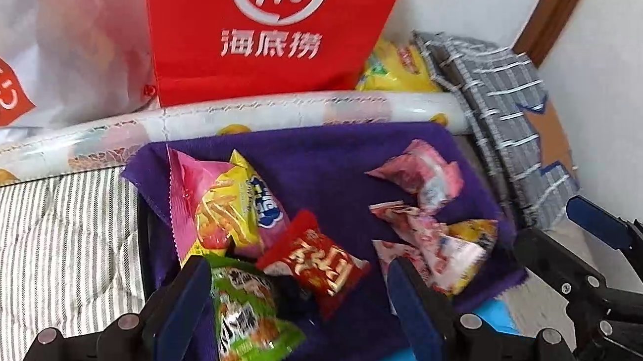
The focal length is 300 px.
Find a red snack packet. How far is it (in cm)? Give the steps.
Location: (303, 254)
Opposite edges: (280, 236), (348, 292)
Size in pixels = sqrt((348 - 280)**2 + (292 - 236)**2) = 88 px
Physical size ~ 6.1 cm
Distance from the camera = focal length * physical size / size in pixels = 300 * 6.1 / 88 = 20.8 cm
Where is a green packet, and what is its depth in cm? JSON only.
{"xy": [253, 339], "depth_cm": 15.6}
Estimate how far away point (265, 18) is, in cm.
24.2
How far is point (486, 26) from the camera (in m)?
0.444
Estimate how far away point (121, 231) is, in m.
0.225
